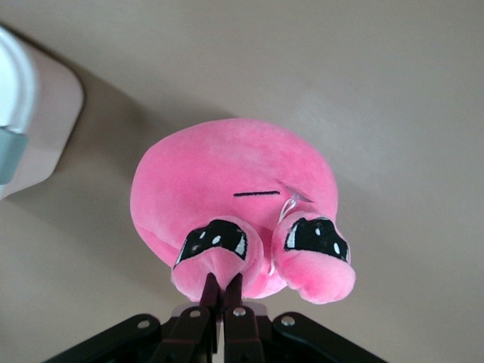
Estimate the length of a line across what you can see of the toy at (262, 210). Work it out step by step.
Actual size ≈ 17.5 cm
Edges: (130, 207), (335, 212)
Size in pixels = sqrt((335 - 130)^2 + (212 - 207)^2) = 205 px
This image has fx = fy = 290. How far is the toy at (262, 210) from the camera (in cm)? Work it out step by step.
Depth = focal length * actual size / size in pixels = 290 * 17.5 / 205 = 24.8 cm
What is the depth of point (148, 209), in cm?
24.5
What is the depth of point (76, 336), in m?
0.531
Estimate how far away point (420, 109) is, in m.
0.418
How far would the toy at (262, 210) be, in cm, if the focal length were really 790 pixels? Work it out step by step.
Depth = focal length * actual size / size in pixels = 790 * 17.5 / 205 = 67.4 cm
